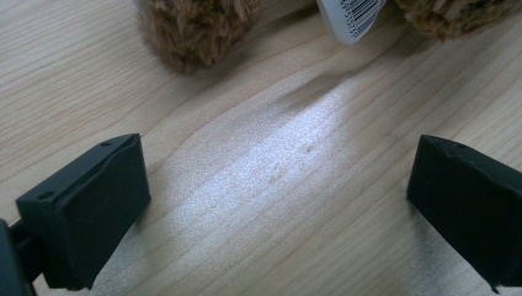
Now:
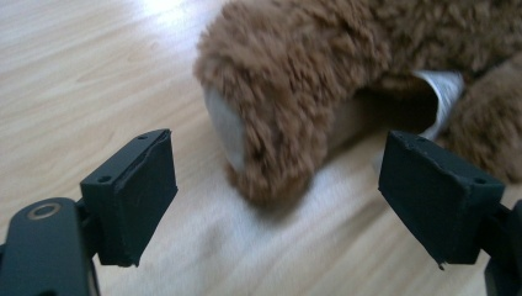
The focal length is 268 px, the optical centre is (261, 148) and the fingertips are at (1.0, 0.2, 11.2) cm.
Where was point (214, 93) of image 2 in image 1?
out of view
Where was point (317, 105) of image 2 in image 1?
out of view
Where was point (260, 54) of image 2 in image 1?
out of view
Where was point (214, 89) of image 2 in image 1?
out of view
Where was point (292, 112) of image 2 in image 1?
out of view
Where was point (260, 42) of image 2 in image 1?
out of view
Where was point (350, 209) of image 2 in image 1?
[295, 80]
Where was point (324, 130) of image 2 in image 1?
out of view
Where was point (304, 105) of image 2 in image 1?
out of view
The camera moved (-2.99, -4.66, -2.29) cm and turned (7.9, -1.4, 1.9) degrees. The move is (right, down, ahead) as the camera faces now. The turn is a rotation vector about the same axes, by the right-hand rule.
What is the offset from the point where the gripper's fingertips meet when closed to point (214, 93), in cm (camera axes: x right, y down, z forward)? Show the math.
Same point in image 1: out of view, so can't triangulate
Depth ≈ 12.3 cm
Right of the camera = (x − centre x) × depth ÷ focal length = (214 − 261) × 12.3 ÷ 268 = -2.2 cm
Down from the camera = (y − centre y) × depth ÷ focal length = (93 − 148) × 12.3 ÷ 268 = -2.5 cm
Offset = (right, down, depth) − fingertips = (-2.2, -2.5, 12.3) − (1.0, 0.2, 11.2) = (-3.2, -2.7, 1.1) cm
Between the fingers? no
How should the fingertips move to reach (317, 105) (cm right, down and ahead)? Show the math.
Same point in image 1: out of view, so can't triangulate
Depth ≈ 13.0 cm
Right of the camera = (x − centre x) × depth ÷ focal length = (317 − 261) × 13.0 ÷ 268 = 2.7 cm
Down from the camera = (y − centre y) × depth ÷ focal length = (105 − 148) × 13.0 ÷ 268 = -2.1 cm
Offset = (right, down, depth) − fingertips = (2.7, -2.1, 13.0) − (1.0, 0.2, 11.2) = (1.7, -2.3, 1.8) cm
Between the fingers? no
